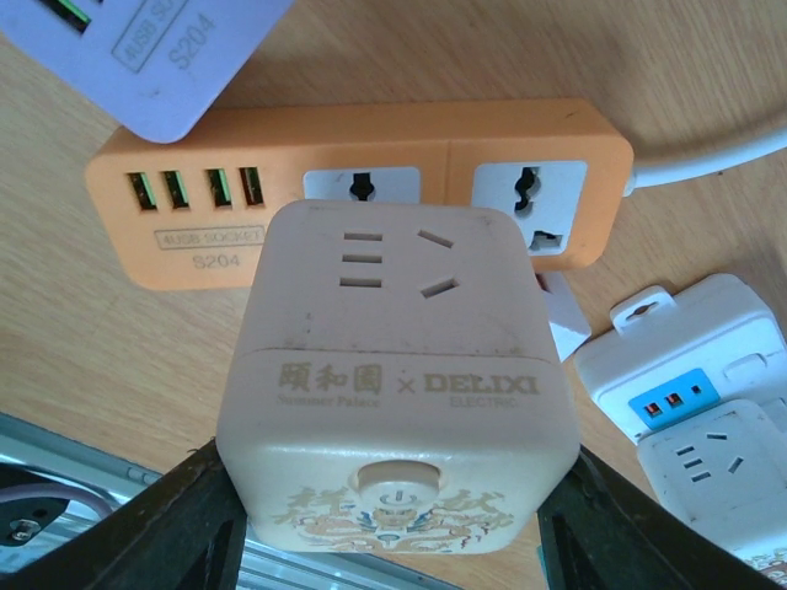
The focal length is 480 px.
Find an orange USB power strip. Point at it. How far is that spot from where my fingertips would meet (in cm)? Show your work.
Where the fingertips would meet: at (392, 461), depth: about 9.5 cm
Orange USB power strip: at (187, 208), depth: about 14.2 cm
Ahead = object depth - fingertip depth = 14.2 - 9.5 = 4.7 cm
Right of the fingertips: about -6.0 cm
Down from the fingertips: about -5.8 cm
Total distance = sqrt(ahead^2 + right^2 + down^2) = sqrt(4.7^2 + (-6.0)^2 + (-5.8)^2) = 9.6 cm
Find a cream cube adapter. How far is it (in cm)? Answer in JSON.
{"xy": [397, 418], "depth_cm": 7.0}
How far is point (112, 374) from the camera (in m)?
0.226
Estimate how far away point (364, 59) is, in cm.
14.7
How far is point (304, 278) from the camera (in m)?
0.090
